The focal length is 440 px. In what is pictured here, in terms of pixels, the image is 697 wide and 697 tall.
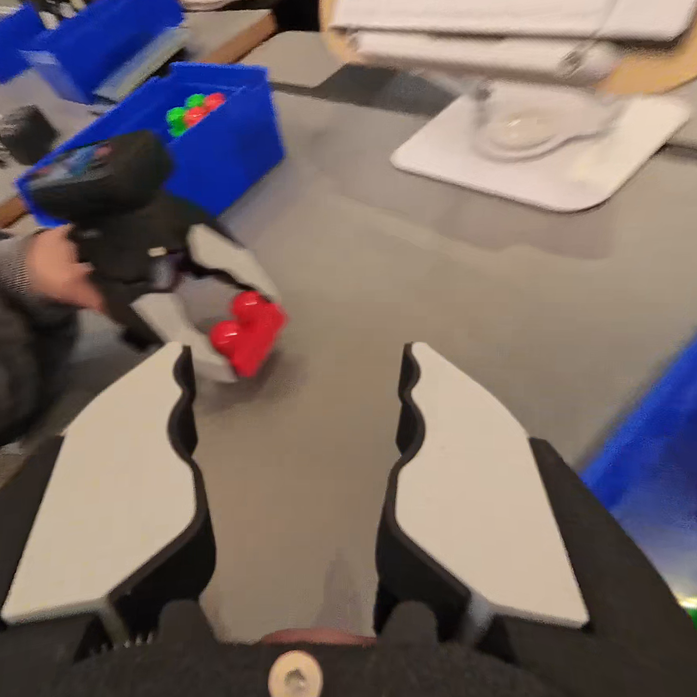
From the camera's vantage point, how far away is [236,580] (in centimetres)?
26.9

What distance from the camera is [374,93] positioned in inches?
25.08

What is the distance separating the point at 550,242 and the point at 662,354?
0.423 ft

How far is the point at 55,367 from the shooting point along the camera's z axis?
1.258ft

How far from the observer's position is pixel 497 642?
2.36 inches

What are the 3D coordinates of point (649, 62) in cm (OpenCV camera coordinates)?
(17.0, -16.3, 28.9)

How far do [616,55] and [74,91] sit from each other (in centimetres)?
99.1

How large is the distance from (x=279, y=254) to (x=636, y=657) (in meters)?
0.450

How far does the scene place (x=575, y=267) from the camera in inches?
14.53

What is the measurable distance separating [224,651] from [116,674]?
0.012 meters

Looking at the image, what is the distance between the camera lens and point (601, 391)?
300 millimetres

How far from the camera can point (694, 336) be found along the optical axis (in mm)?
311

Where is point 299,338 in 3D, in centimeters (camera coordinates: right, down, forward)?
(-4.8, -0.6, 38.8)

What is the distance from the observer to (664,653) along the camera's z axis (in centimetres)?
5.8

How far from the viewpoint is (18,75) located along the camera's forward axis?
1291mm

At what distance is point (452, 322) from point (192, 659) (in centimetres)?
33.4

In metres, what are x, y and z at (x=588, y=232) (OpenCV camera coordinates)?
(0.189, -0.091, 0.389)
